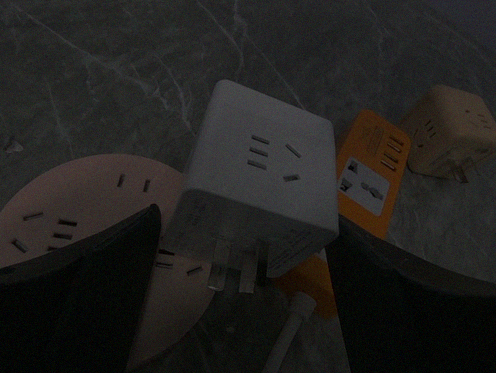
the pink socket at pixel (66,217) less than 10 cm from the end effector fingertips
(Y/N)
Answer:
Y
